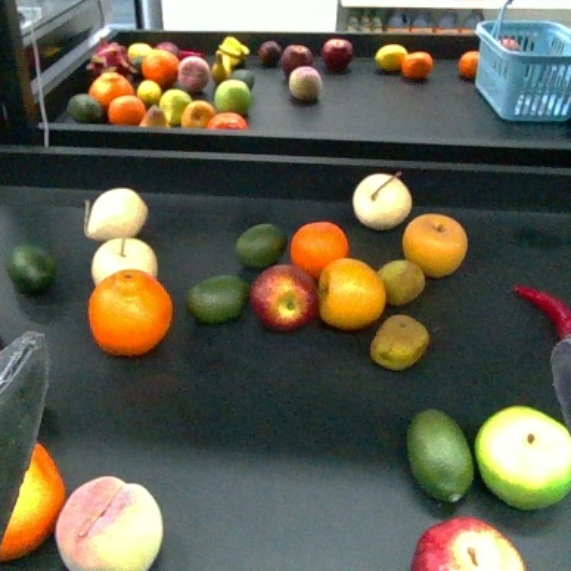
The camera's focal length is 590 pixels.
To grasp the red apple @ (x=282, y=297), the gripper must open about 81mm.
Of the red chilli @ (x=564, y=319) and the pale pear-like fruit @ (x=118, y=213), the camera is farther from the pale pear-like fruit.
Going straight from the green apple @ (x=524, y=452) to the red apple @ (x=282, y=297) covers 300mm.
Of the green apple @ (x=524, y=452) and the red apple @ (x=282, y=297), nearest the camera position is the green apple.
